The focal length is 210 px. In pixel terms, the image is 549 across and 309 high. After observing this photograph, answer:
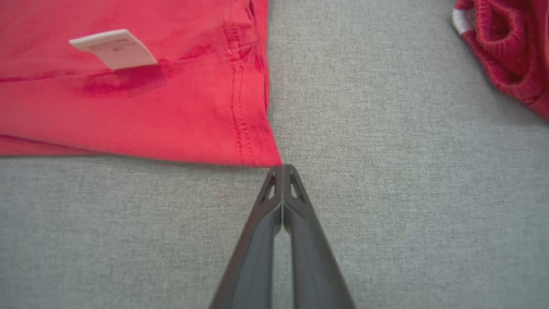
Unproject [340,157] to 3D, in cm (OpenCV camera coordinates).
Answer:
(4.3, 0.2, 13.6)

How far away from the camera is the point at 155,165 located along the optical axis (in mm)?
132

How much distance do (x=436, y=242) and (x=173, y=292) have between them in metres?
0.159

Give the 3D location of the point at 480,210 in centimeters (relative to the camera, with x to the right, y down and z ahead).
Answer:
(13.2, 3.6, 13.0)

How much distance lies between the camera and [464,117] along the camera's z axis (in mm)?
146

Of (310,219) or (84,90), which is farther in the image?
(84,90)

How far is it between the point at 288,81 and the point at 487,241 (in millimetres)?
164

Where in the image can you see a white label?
[113, 46]

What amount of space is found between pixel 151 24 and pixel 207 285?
0.184m

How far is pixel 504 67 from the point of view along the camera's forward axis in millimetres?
147

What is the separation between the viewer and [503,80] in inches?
5.73

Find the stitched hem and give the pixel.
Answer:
(239, 107)

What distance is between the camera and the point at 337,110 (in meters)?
0.144

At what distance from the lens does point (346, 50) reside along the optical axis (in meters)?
0.158

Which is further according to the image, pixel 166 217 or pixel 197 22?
pixel 197 22

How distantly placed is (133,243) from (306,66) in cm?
16.1

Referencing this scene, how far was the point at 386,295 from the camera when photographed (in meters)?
0.121

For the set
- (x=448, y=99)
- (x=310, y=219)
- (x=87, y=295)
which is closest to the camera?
(x=310, y=219)

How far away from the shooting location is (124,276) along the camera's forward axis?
12.0 centimetres
